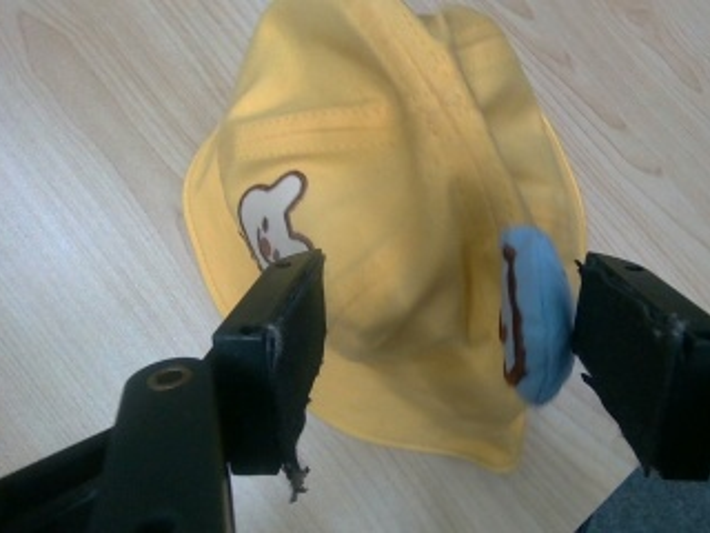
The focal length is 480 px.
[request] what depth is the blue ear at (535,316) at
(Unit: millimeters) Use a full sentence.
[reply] The blue ear at (535,316) has a depth from the camera of 94 millimeters.
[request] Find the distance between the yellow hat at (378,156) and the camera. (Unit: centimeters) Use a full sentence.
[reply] From the viewpoint of this photo, the yellow hat at (378,156) is 15.3 centimeters away.
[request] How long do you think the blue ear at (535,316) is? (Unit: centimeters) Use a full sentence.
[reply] The true length of the blue ear at (535,316), not its pixel size, is 3.6 centimeters.
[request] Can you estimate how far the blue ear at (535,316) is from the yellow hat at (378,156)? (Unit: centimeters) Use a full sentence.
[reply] A straight line from the yellow hat at (378,156) to the blue ear at (535,316) would be 8.2 centimeters long.
